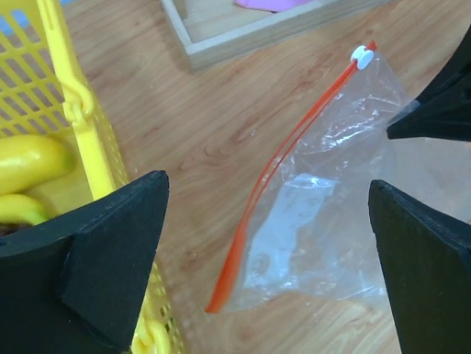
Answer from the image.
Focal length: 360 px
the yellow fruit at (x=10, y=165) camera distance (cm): 40.7
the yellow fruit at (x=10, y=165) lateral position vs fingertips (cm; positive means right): -29.9
